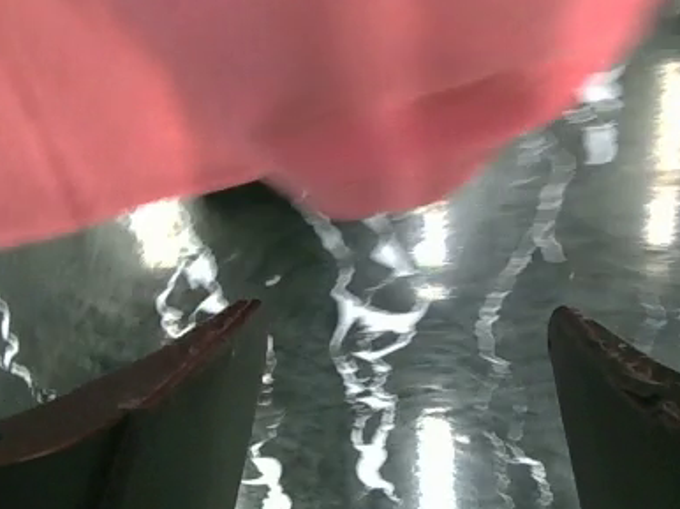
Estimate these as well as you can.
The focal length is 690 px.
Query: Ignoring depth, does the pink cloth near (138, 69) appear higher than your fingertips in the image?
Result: Yes.
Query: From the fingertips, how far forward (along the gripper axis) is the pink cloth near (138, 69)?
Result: 51 mm.
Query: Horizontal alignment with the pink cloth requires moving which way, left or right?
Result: My answer: left.
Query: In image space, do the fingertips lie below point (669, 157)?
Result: Yes.
